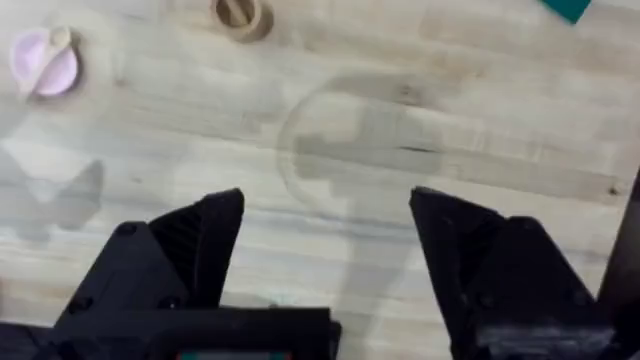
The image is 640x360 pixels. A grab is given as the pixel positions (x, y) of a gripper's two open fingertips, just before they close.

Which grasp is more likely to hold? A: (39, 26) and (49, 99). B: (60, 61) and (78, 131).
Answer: A

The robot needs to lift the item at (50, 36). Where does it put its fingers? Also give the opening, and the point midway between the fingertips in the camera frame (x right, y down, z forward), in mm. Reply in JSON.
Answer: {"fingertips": [[44, 26], [52, 99]], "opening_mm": 90, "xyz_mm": [-352, -142, 464]}

